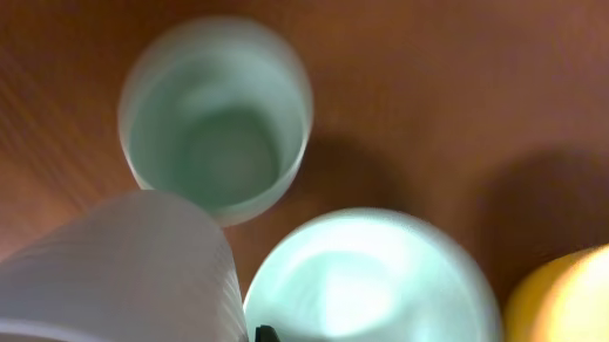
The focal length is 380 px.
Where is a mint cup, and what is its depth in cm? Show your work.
Position in the image: (216, 109)
Edges: (131, 74), (303, 154)
Size in pixels = sqrt((303 - 131)^2 + (154 - 74)^2) = 190 px
Actual size ≈ 12.6 cm
Depth = focal length * actual size / size in pixels = 380 * 12.6 / 190 = 25.2 cm
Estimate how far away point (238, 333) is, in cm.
8.3
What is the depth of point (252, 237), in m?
0.24
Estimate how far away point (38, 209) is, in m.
0.25
